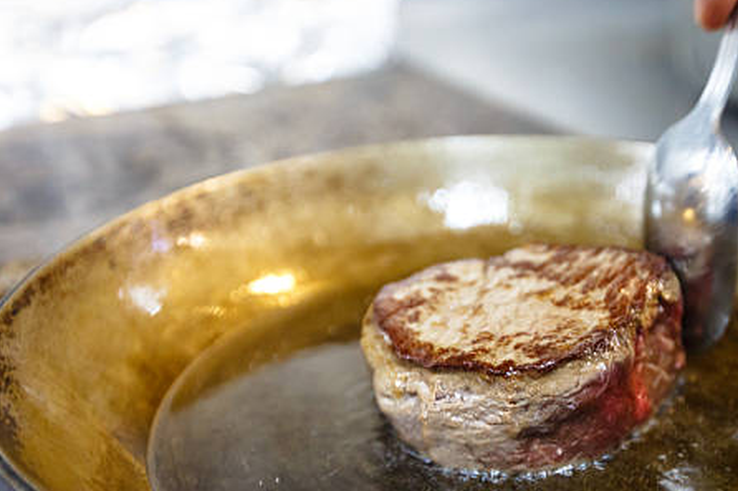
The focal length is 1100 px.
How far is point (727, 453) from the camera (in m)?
0.30
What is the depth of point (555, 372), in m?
0.29
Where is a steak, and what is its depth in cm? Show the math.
Location: (523, 354)
Edges: (374, 381), (679, 328)
Apparent size = √((679 − 374)² + (381 − 328)²) = 310 px
Actual size ≈ 8.5 cm
Depth = focal length × actual size ÷ apparent size = 1100 × 8.5 ÷ 310 = 30.2 cm
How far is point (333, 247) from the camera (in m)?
0.41
